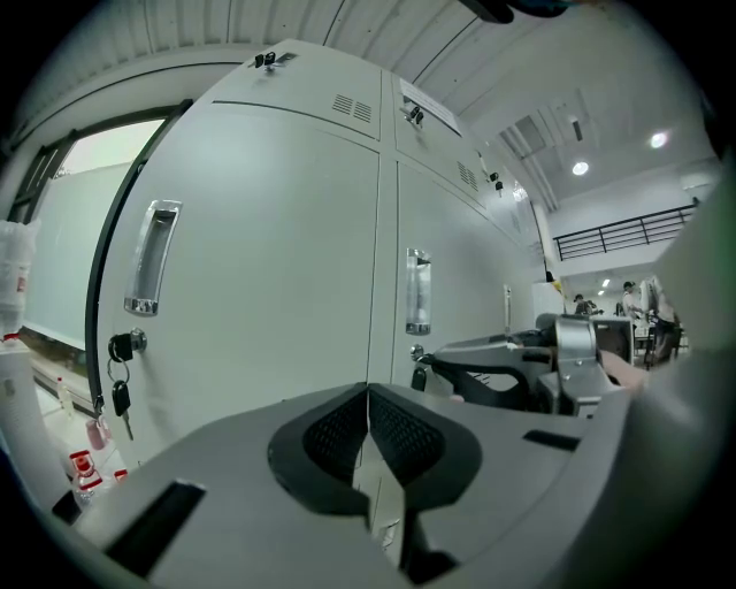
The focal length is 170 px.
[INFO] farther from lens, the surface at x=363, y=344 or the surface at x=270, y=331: the surface at x=363, y=344
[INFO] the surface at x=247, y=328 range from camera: 13 centimeters
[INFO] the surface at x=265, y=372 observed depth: 13 centimeters
